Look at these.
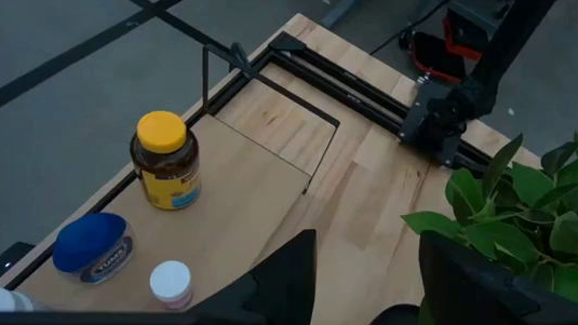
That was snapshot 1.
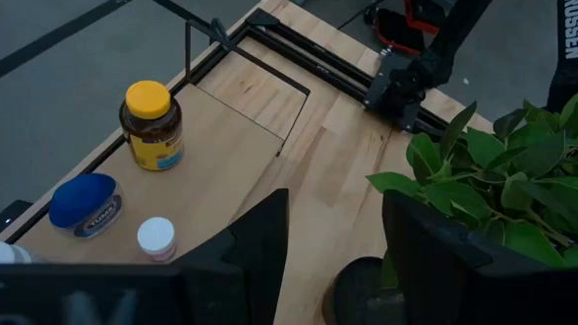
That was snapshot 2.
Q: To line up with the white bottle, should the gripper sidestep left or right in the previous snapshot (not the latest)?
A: left
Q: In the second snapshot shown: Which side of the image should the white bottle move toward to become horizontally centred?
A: right
